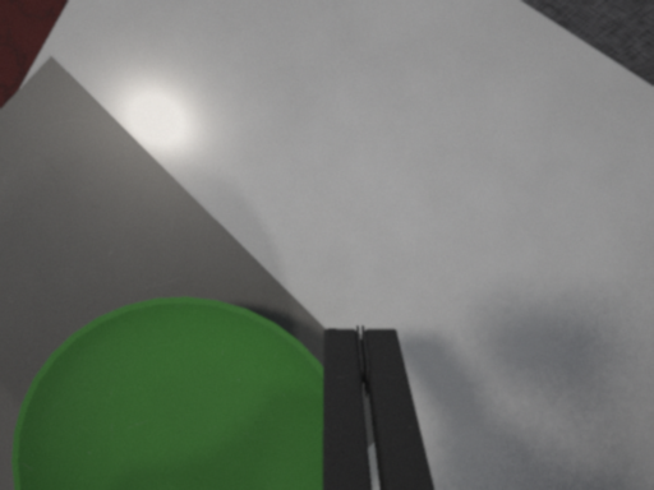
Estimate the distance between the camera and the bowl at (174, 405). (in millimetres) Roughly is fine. 229 mm.
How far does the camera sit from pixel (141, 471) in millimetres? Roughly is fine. 231 mm.
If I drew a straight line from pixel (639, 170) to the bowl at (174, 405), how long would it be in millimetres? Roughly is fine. 289 mm.
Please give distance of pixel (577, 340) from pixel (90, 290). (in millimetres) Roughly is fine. 276 mm.
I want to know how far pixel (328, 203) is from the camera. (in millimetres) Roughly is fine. 227 mm.
